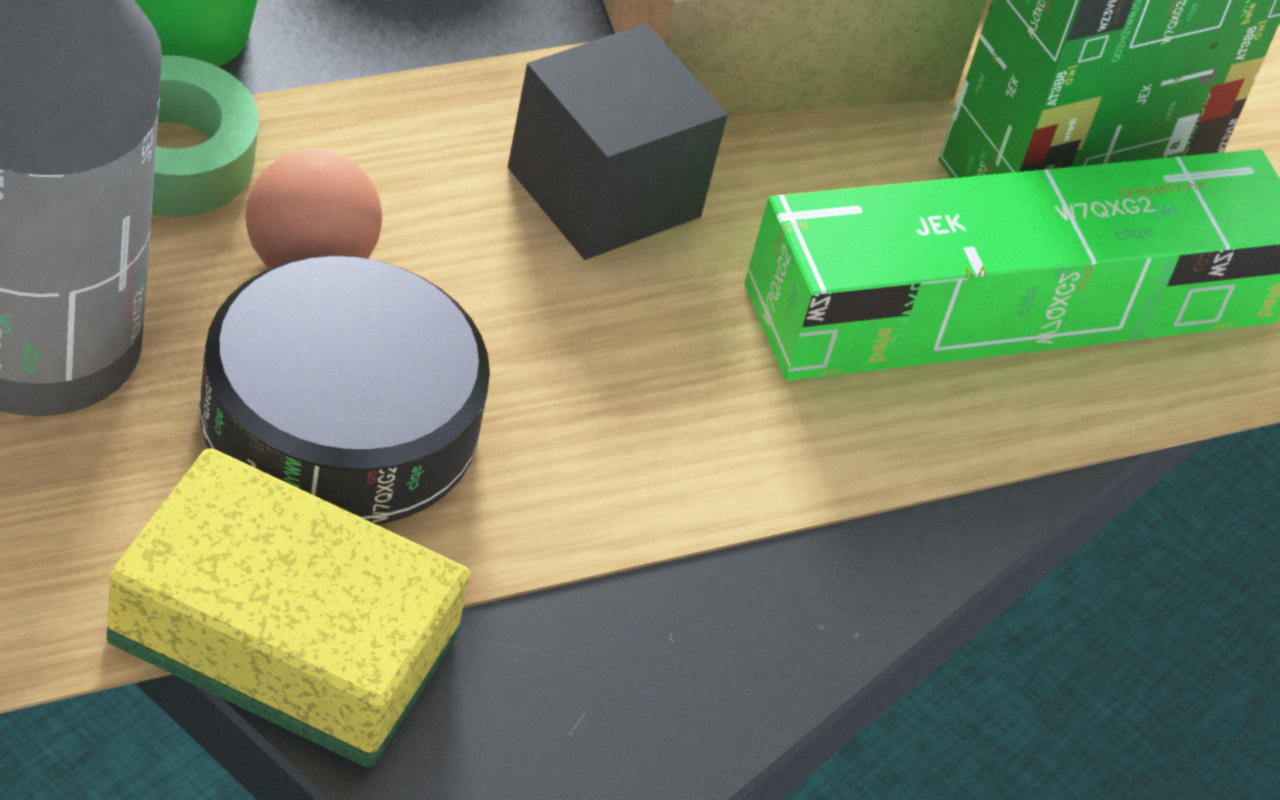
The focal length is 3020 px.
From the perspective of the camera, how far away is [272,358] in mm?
890

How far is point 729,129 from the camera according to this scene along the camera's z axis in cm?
104.1

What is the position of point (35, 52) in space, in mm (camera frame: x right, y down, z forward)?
(-162, -93, 811)

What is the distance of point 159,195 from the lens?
0.96 m

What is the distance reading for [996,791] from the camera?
1.98 metres

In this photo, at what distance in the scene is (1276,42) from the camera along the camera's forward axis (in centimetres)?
112.3

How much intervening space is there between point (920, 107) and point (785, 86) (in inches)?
2.13

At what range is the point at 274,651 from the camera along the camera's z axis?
825 mm

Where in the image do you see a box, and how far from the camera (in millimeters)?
(1016, 262), 960 millimeters

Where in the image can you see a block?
(615, 140)

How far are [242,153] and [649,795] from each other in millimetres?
257

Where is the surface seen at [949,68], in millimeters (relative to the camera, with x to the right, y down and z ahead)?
(108, -116, 1058)

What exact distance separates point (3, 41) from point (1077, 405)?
14.57 inches

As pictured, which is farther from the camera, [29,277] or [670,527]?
[670,527]

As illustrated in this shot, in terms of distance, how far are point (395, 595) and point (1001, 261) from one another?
0.24 metres

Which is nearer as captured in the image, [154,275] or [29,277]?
[29,277]

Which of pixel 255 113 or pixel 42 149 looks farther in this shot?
pixel 255 113

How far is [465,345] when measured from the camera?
2.974 ft

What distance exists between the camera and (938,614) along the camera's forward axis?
91.6 cm
